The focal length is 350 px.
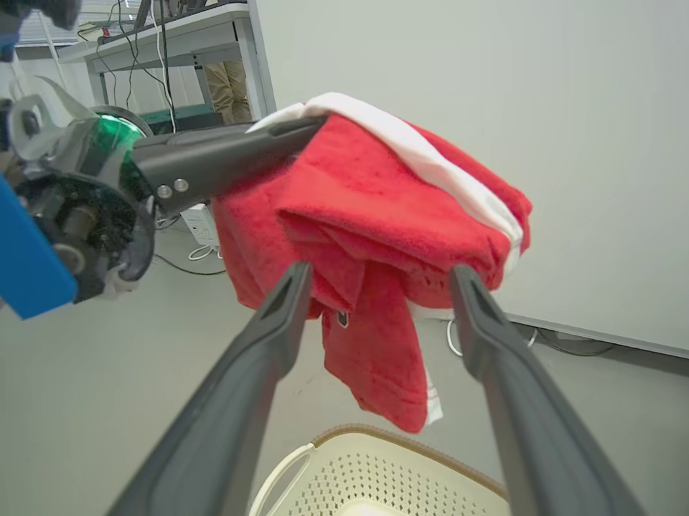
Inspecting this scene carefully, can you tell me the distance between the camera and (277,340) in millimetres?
83

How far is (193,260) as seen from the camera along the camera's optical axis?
1435 mm

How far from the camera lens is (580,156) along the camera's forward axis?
0.536 meters

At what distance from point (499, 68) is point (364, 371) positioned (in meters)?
0.587

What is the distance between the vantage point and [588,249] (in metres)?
0.591

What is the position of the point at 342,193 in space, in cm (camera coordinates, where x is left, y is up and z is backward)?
(0.1, 2.2, -12.1)

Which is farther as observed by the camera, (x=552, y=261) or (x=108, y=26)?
(x=108, y=26)

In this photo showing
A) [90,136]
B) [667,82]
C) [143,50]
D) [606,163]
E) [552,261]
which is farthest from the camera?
[143,50]

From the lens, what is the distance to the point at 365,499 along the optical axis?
1.584 ft

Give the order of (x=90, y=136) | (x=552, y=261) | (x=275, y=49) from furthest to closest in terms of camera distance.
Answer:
(x=275, y=49) > (x=552, y=261) > (x=90, y=136)

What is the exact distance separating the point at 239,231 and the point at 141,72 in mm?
1879

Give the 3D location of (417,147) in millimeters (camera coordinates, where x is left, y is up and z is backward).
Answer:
(-27, 41, -128)

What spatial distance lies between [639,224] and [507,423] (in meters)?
0.663

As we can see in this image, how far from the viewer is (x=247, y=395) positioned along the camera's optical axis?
71mm

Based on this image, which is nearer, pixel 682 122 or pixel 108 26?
pixel 682 122

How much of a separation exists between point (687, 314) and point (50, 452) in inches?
48.72

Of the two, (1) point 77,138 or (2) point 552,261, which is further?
(2) point 552,261

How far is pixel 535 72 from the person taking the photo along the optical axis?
20.52 inches

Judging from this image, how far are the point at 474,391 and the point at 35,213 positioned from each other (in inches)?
28.31

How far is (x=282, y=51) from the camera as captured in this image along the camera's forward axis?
2.510ft

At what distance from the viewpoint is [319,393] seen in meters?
0.739

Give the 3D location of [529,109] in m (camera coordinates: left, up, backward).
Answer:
(-0.307, 0.249, -0.549)

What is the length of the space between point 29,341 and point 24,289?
52.94 inches
